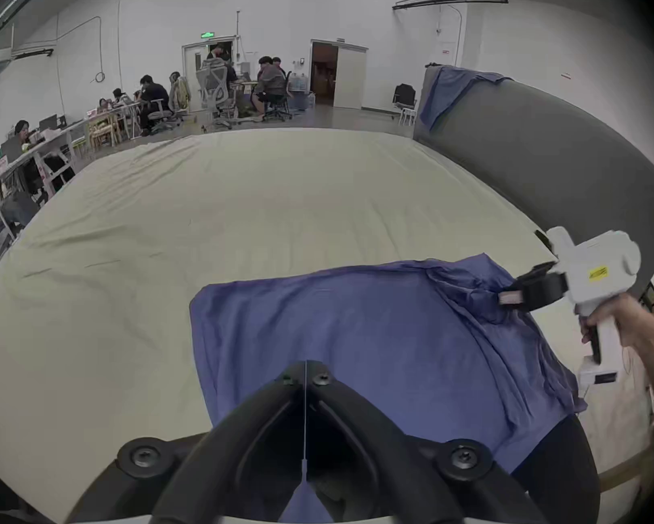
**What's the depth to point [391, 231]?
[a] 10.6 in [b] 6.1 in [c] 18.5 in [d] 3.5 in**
c

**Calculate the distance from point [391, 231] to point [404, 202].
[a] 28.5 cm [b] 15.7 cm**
b

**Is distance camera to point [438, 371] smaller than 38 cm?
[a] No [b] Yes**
b

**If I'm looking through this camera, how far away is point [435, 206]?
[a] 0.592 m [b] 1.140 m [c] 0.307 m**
a

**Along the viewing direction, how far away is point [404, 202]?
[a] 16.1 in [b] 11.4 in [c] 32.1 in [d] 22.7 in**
d

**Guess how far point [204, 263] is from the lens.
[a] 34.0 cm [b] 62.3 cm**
a

